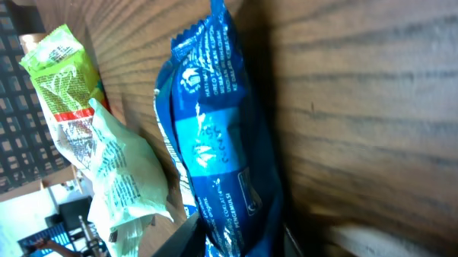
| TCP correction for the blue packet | 0.3 inches to the left, 1.9 inches up. |
